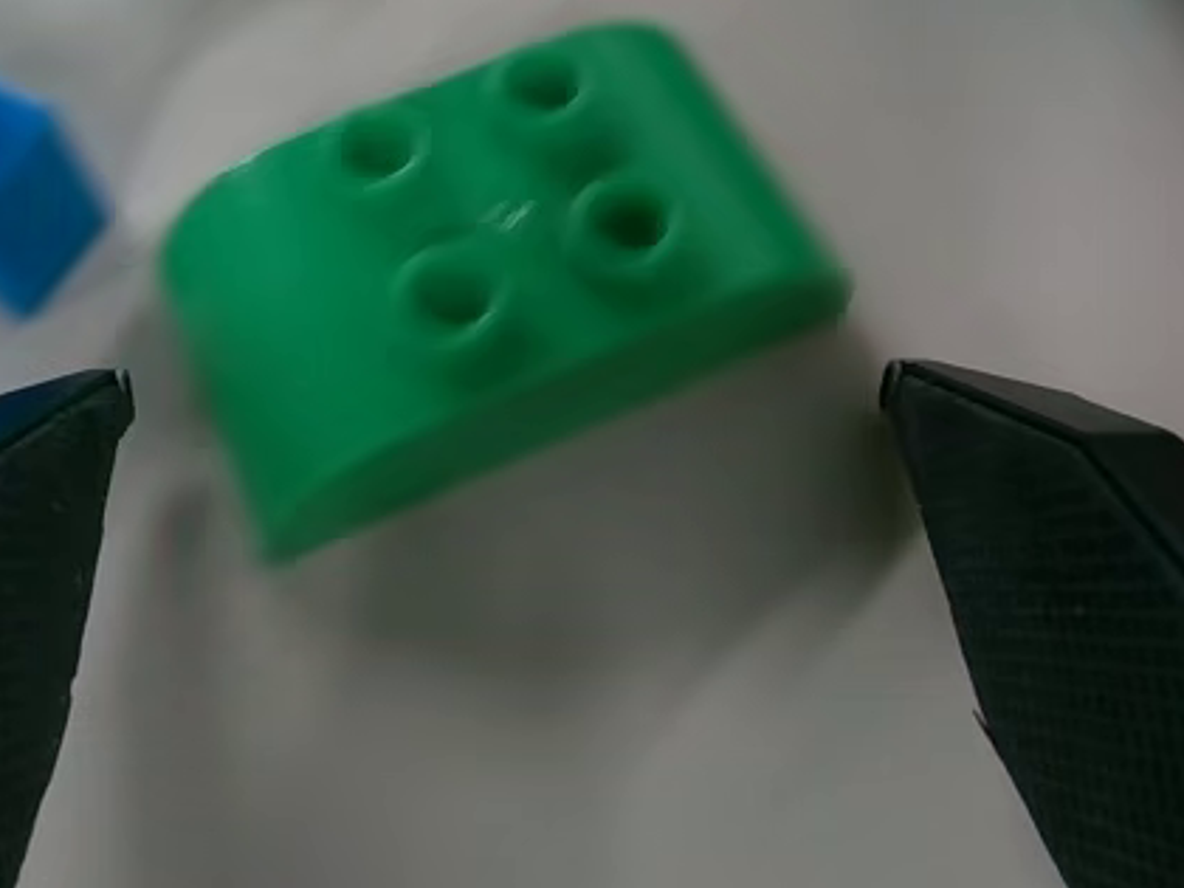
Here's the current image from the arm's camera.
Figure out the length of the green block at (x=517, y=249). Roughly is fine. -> 5 centimetres
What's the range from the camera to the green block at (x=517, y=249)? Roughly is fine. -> 9 centimetres
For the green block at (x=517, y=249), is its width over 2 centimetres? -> Yep
